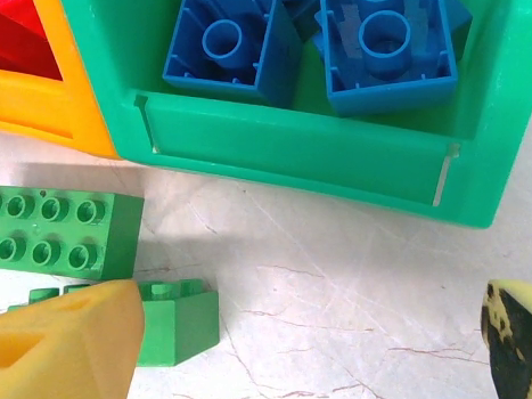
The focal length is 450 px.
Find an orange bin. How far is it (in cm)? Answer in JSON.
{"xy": [57, 111], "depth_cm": 15.2}
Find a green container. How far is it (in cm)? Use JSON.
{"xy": [438, 162], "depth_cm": 11.8}
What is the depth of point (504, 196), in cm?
15.1
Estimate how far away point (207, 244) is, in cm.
17.2
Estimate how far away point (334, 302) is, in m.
0.156
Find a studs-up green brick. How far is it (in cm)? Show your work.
Position in the image: (63, 233)
Edges: (47, 273), (57, 190)
Size in pixels = sqrt((57 - 47)^2 + (273 - 190)^2) = 84 px
Actual size ≈ 3.0 cm
Distance = focal length * actual size / size in pixels = 450 * 3.0 / 84 = 16.1 cm
